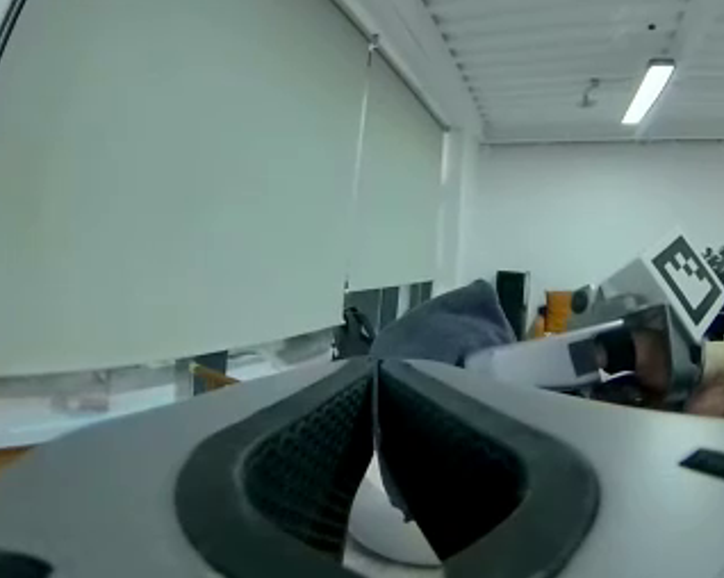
The point at [440, 246] has a depth from the camera of 3.76 m.
The point at [171, 215] sits 1.06 m from the camera.
The point at [187, 333] lies at roughly 1.17 m from the camera.
The point at [299, 3] has a depth from the camera of 1.43 m.
The distance from the camera to the point at [565, 128] comes out to 3.82 m.
The range from the camera to the point at [447, 5] is 2.10 m.
